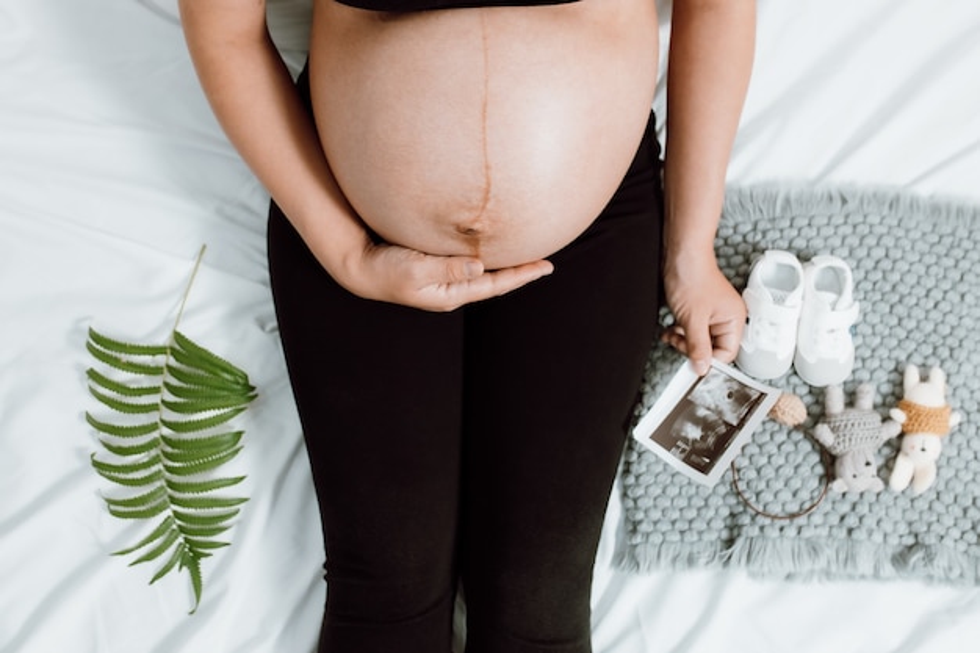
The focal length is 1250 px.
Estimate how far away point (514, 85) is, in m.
0.84
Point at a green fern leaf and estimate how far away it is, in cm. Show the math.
Position in the image: (169, 443)
Edges: (191, 613), (198, 259)
Span in the image = √((198 - 191)² + (613 - 259)²) = 354 px
Real span ≈ 30.3 cm
Depth = focal length · real span / span in the image = 1250 · 30.3 / 354 = 107.0 cm
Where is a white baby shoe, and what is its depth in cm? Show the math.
Position in the image: (827, 323)
Edges: (822, 386), (830, 256)
Span in the image = √((830 - 822)² + (386 - 256)²) = 130 px
Real span ≈ 11.1 cm
Depth = focal length · real span / span in the image = 1250 · 11.1 / 130 = 106.7 cm
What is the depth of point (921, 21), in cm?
109.6
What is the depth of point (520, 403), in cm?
95.9
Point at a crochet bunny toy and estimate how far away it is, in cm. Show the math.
Position in the image: (921, 429)
Edges: (913, 492), (932, 368)
Span in the image = √((932 - 913)² + (492 - 368)²) = 125 px
Real span ≈ 10.6 cm
Depth = focal length · real span / span in the image = 1250 · 10.6 / 125 = 106.0 cm
